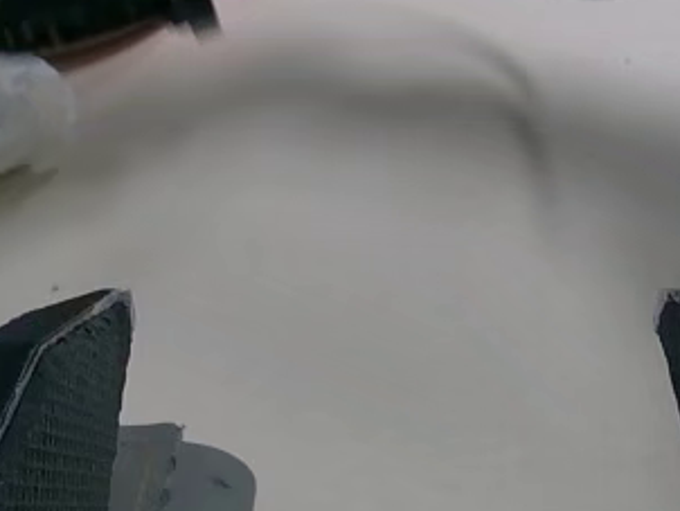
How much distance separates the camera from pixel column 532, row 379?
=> I'd say 249 millimetres.
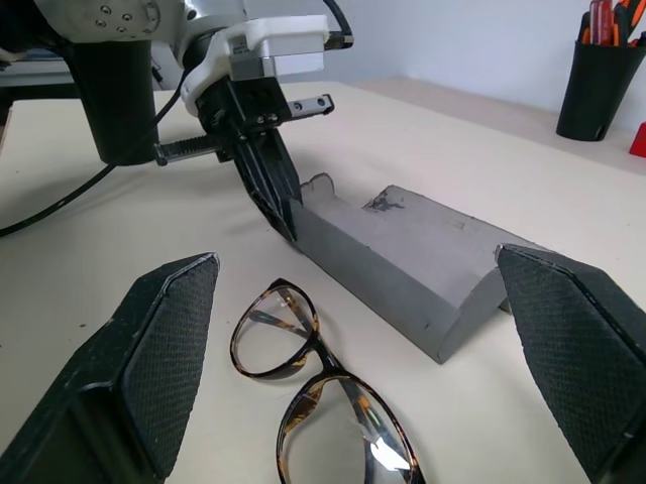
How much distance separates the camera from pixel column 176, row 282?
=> I'd say 76 millimetres.
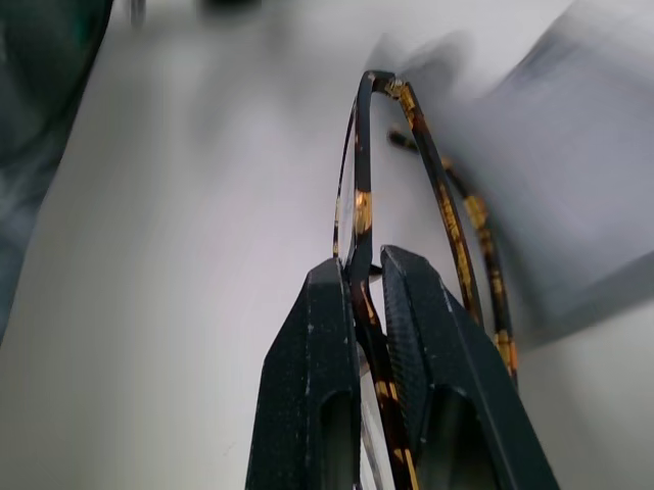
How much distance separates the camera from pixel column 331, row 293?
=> I'd say 75 millimetres.
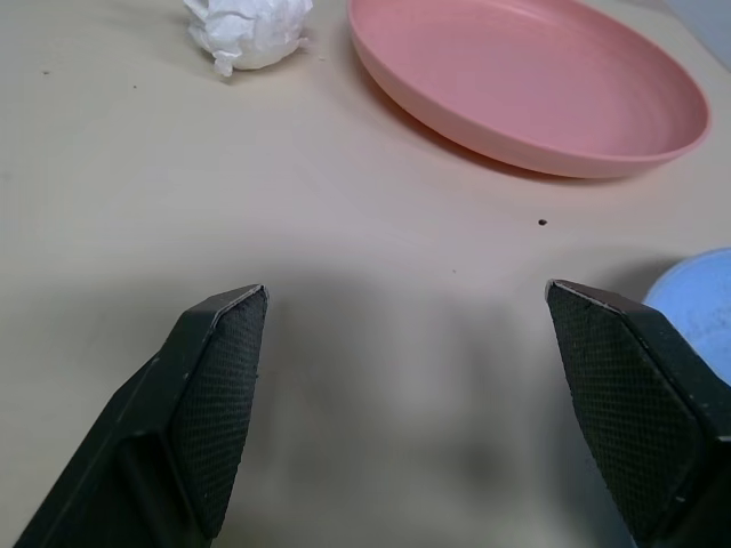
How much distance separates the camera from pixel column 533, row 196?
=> I'd say 189 millimetres.
